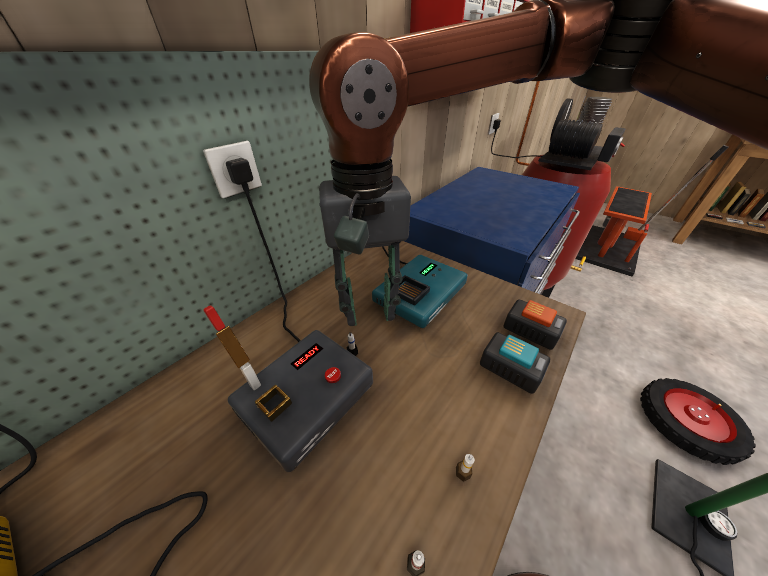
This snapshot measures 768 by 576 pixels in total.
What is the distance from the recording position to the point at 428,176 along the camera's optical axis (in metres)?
1.134

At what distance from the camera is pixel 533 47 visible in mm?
315

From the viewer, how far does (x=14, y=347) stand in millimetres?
398

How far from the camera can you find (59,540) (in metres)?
0.376

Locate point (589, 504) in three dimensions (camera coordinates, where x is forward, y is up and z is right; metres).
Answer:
(1.116, -0.855, 0.812)

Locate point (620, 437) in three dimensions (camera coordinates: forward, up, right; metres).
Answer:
(1.308, -0.692, 1.095)

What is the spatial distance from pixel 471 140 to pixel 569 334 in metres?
1.028

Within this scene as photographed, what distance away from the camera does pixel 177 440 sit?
47.3 cm

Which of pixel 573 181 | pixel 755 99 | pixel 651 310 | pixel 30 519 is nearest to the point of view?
pixel 755 99

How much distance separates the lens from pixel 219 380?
55.9 centimetres

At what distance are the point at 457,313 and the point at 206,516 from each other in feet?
1.920

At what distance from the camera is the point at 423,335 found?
64.5 cm

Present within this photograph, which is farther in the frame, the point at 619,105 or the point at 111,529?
the point at 619,105

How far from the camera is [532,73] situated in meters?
0.331

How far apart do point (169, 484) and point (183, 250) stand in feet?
1.242

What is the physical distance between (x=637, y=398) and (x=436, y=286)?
150.4 centimetres

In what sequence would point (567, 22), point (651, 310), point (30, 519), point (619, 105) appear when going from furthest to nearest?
point (619, 105) → point (651, 310) → point (30, 519) → point (567, 22)

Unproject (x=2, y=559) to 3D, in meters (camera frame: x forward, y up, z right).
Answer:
(0.339, -0.326, -0.458)

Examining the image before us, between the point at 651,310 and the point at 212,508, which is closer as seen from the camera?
the point at 212,508

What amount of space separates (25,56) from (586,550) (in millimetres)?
1786

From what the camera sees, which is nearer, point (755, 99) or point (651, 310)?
point (755, 99)

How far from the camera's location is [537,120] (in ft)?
6.495

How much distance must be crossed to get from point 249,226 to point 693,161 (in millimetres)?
4045
